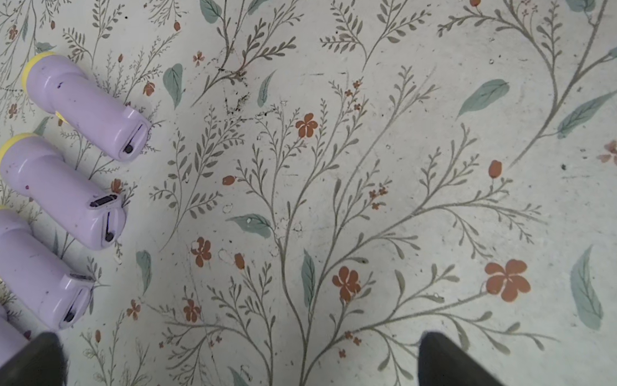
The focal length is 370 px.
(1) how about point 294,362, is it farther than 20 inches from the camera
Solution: No.
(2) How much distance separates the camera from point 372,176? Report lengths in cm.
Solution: It's 22.1 centimetres away.
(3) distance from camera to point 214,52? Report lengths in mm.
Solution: Estimated at 262 millimetres.
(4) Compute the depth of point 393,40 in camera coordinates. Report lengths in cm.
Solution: About 22.1 centimetres from the camera.
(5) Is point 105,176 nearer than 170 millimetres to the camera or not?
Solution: No.
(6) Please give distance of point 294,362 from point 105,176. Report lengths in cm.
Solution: I'd say 19.7 centimetres.
